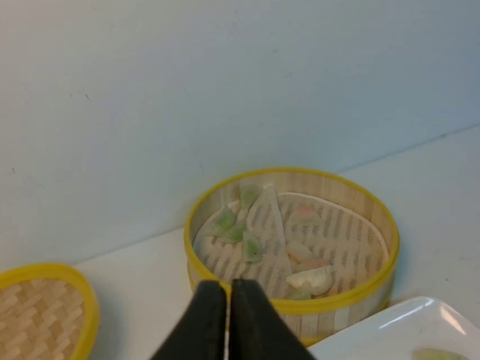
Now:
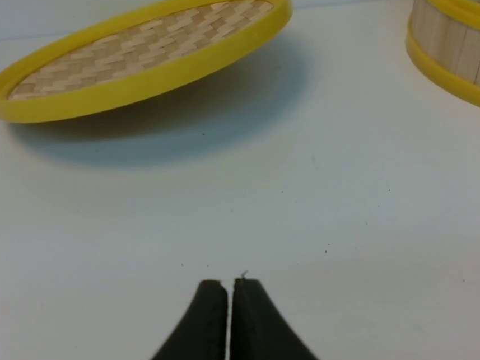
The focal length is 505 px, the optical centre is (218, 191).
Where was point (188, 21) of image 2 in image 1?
[13, 300]
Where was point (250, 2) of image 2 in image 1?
[63, 284]
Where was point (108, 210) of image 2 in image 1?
out of view
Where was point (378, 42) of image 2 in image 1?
[171, 275]
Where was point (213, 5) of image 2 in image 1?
[33, 282]
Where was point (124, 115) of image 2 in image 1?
out of view
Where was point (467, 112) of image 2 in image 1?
hidden
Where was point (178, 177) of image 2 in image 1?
out of view
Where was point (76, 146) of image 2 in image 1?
out of view
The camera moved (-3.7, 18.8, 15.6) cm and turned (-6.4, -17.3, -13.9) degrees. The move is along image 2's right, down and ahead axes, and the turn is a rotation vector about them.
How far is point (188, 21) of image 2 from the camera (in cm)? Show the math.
In image 1: (13, 300)
Lens distortion: small
Corrected for the turn = (13, 300) rotated by (6.4, 17.3, 13.9) degrees = (164, 206)
Shift in y = 206 − 21 = 185 px
Pixels from centre = 206 − 191 = 15 px
Depth = (focal length × move down − pixels from centre × move ahead) ÷ shift = (505 × 18.8 − 15 × 15.6) ÷ 185 = (9494 − 234) ÷ 185 = 9260 ÷ 185 = 50.1 cm
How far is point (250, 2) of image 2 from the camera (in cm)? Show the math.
In image 1: (63, 284)
Lens distortion: small
Corrected for the turn = (63, 284) rotated by (6.4, 17.3, 13.9) degrees = (210, 204)
Shift in y = 204 − 2 = 202 px
Pixels from centre = 204 − 191 = 13 px
Depth = (focal length × move down − pixels from centre × move ahead) ÷ shift = (505 × 18.8 − 13 × 15.6) ÷ 202 = (9494 − 202.8) ÷ 202 = 9291.2 ÷ 202 = 46.0 cm
